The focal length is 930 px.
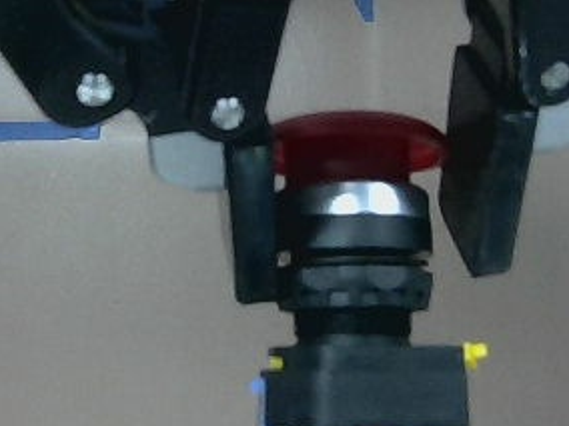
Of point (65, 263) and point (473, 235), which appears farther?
point (65, 263)

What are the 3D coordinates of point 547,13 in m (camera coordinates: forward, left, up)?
(0.135, -0.039, 0.029)

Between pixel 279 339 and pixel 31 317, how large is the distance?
0.13 m

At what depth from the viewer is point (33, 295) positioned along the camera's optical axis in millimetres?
471

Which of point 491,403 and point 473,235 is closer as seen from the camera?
point 473,235

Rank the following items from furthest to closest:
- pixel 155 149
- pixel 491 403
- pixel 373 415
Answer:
pixel 491 403 → pixel 373 415 → pixel 155 149

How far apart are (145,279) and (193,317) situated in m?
0.03

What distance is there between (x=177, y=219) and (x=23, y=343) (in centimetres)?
9.9

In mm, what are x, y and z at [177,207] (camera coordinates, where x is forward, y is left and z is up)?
(471, 55, 3)

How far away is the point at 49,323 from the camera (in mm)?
469

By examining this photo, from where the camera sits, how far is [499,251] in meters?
0.17

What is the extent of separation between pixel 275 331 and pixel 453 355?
30.2 cm

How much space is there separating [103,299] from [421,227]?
0.32 m

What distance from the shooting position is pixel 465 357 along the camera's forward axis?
0.17 m

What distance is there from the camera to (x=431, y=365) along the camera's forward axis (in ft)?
0.54

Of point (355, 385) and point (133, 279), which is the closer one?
point (355, 385)

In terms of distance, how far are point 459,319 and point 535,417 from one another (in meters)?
0.06

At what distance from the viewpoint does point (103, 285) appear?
0.47m

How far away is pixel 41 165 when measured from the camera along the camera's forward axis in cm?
47.6

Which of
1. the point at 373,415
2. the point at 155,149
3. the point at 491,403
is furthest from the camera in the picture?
the point at 491,403

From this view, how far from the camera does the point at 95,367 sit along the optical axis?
466 mm

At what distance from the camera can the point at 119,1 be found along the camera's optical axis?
0.14m

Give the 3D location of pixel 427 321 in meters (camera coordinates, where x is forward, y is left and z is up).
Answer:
(0.460, -0.070, -0.053)
